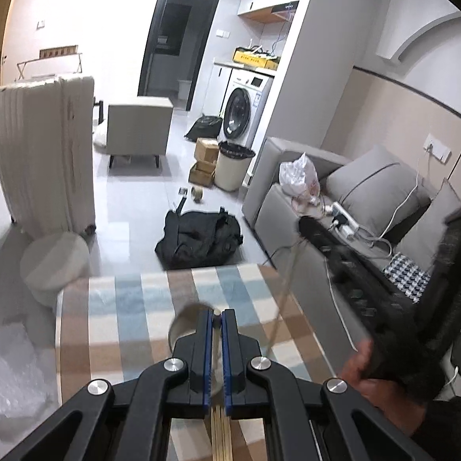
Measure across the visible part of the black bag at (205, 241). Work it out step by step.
Real size ~ 34.5 cm
Edges: (164, 230), (236, 250)
Size in pixels = sqrt((236 - 164)**2 + (250 - 230)**2) = 75 px
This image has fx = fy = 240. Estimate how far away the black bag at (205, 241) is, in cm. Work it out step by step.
Depth = focal length * real size / size in pixels = 240 * 34.5 / 75 = 110.4 cm
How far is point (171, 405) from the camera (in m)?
0.066
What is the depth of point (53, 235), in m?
0.775
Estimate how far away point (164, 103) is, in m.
1.369
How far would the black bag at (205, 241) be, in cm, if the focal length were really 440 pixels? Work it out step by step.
Depth = focal length * real size / size in pixels = 440 * 34.5 / 75 = 202.4 cm
